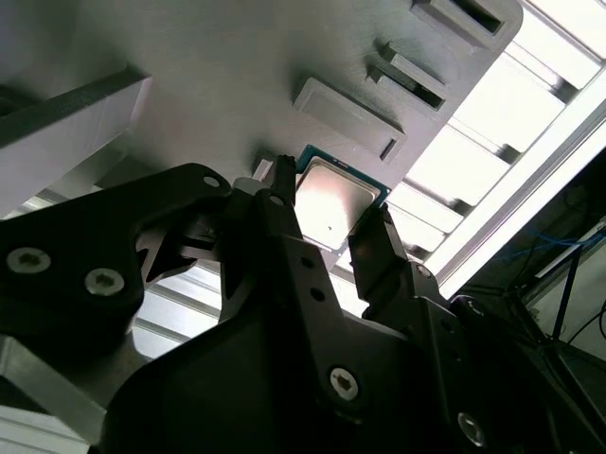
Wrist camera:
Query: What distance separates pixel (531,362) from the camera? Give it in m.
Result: About 0.10 m
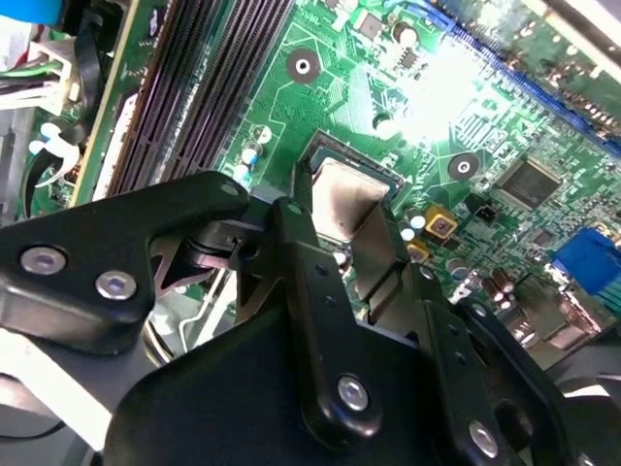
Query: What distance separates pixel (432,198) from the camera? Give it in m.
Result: About 0.16 m
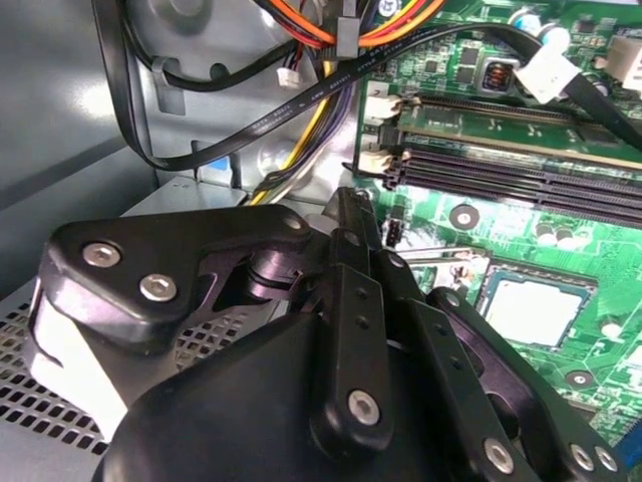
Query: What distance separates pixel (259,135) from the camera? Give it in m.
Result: About 0.15 m
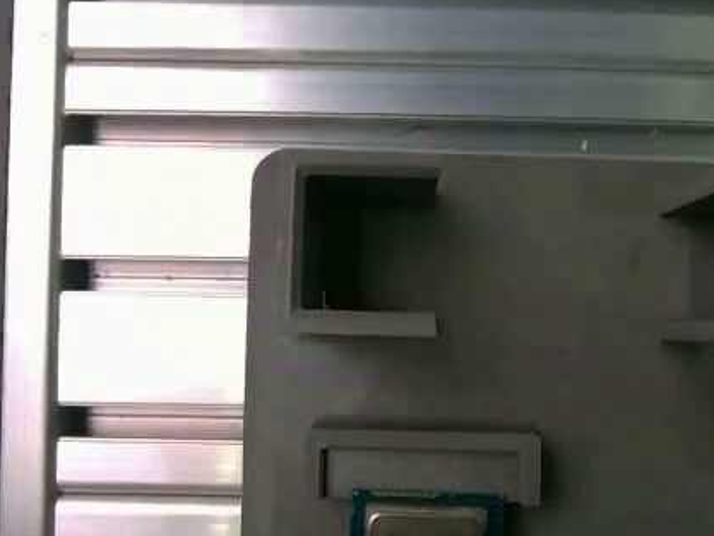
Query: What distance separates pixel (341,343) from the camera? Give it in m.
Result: About 0.18 m
